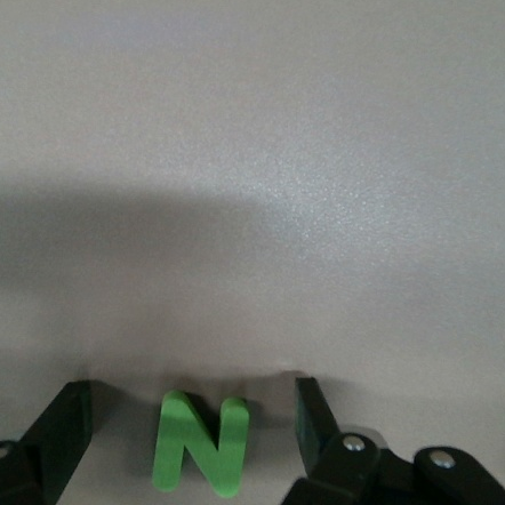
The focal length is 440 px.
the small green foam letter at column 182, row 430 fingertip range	0.8 in
